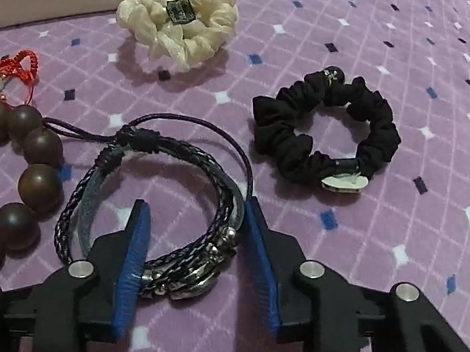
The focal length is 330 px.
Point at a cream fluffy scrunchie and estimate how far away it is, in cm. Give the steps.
Location: (194, 41)
Edges: (134, 36), (236, 21)
Span in pixels = √((236 - 134)² + (36 - 21)²) = 103 px
Actual span ≈ 5.3 cm
Distance = focal length · actual span / span in pixels = 330 · 5.3 / 103 = 17.0 cm
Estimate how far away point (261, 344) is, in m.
0.094
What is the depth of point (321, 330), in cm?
5.4
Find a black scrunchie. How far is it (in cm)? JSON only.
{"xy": [276, 115], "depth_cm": 13.6}
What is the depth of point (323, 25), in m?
0.204
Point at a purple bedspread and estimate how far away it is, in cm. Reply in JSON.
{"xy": [425, 27], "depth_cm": 21.5}
